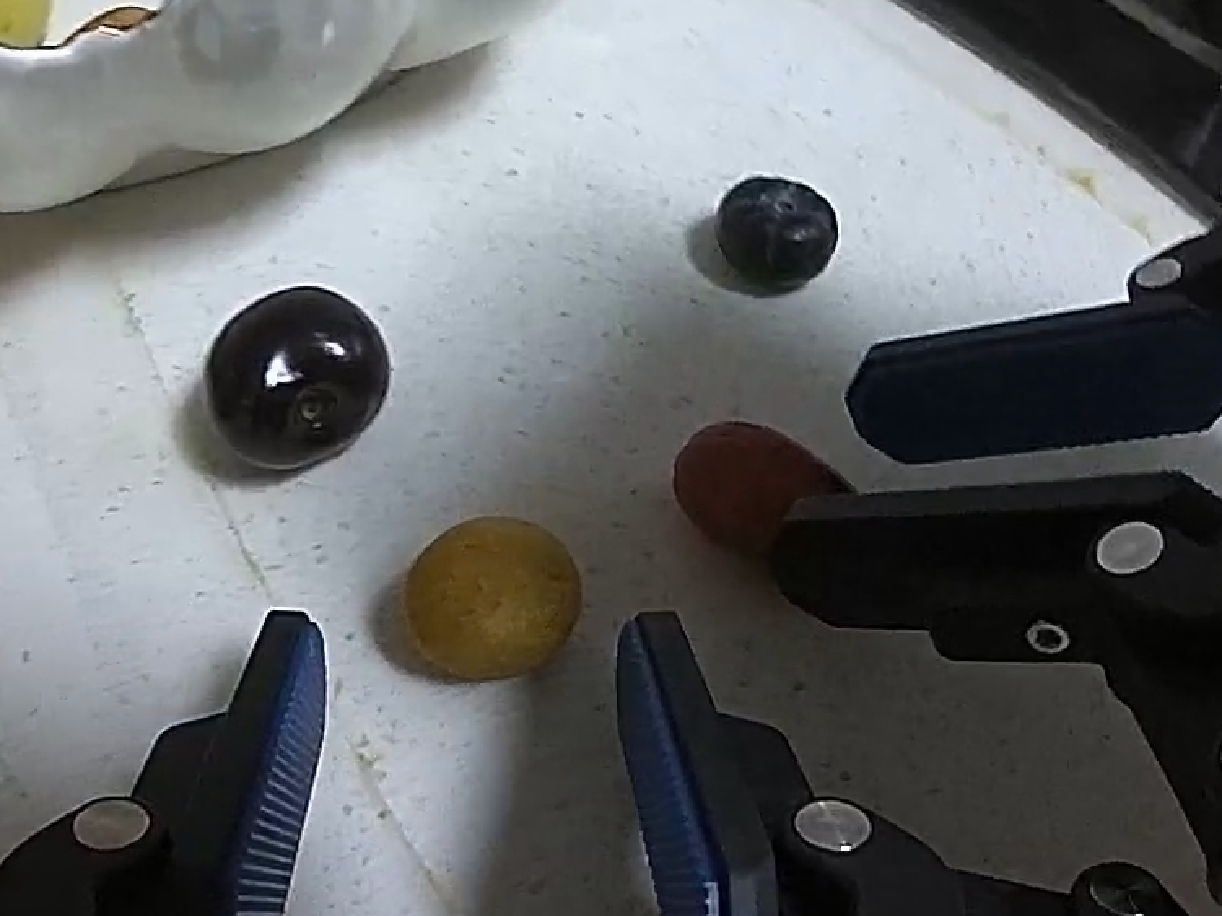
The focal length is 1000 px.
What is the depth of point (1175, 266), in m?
0.11
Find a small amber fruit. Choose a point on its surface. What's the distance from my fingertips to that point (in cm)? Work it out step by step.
Where the fingertips would meet: pixel (466, 642), depth ≈ 13.1 cm
Small amber fruit: pixel (493, 588), depth ≈ 12.3 cm
Ahead = object depth − fingertip depth = 12.3 − 13.1 = -0.8 cm
Right of the fingertips ≈ 0.3 cm
Down from the fingertips ≈ -0.9 cm
Distance = √(ahead² + right² + down²) = √((-0.8)² + 0.3² + (-0.9)²) = 1.2 cm
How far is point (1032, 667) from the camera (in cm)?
12.6
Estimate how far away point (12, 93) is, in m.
0.13
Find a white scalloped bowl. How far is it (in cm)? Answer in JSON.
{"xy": [285, 8], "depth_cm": 13.9}
